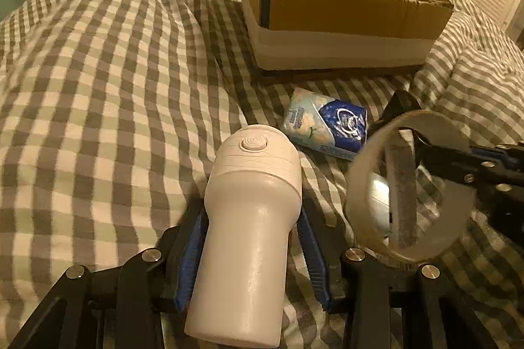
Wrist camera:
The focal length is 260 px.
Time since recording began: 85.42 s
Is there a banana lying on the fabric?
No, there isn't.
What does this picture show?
A black gripper with blue pads is positioned around a white cylindrical object with a button, on a checked cloth with a roll of tape, a small blue packet and a box nearby.
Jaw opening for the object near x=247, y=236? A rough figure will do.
30 mm
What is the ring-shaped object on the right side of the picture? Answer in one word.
Tape
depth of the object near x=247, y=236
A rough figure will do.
85 mm
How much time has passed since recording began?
85.42 s
